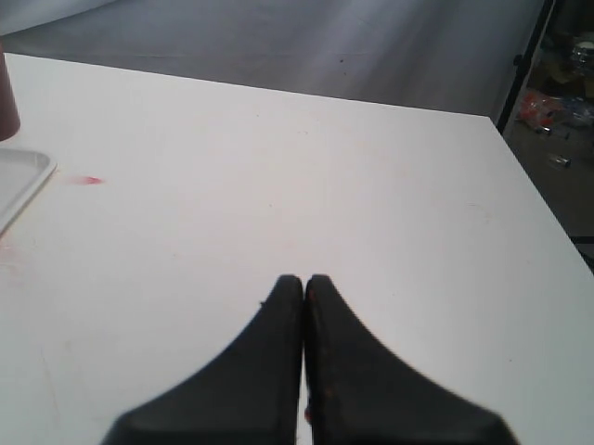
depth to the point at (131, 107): 59 centimeters
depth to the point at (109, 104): 58 centimeters
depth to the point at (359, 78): 123 centimeters
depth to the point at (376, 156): 57 centimeters
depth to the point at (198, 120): 58 centimeters
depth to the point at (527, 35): 118 centimeters
